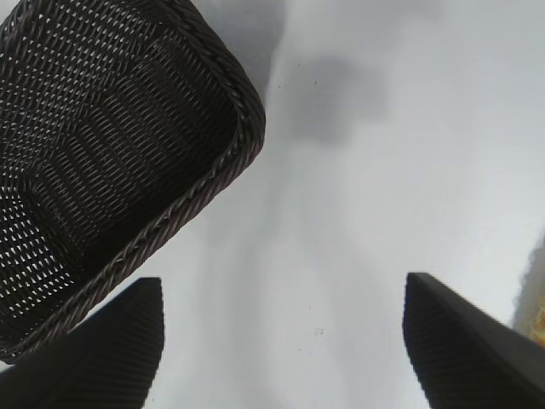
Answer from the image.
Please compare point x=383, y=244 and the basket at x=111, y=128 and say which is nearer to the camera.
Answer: The nearer one is point x=383, y=244.
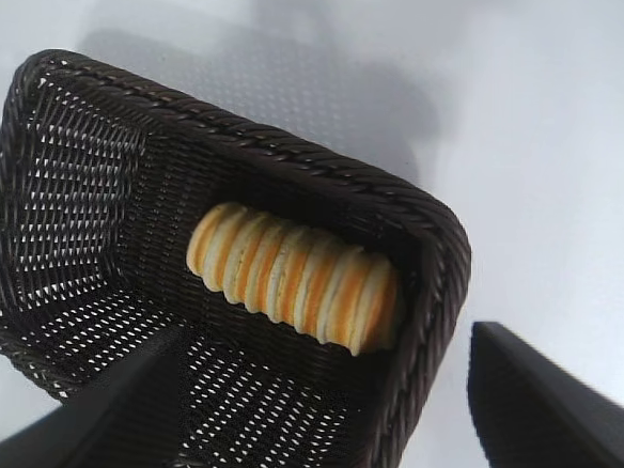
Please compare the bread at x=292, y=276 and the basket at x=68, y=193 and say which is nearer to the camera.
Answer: The nearer one is the bread.
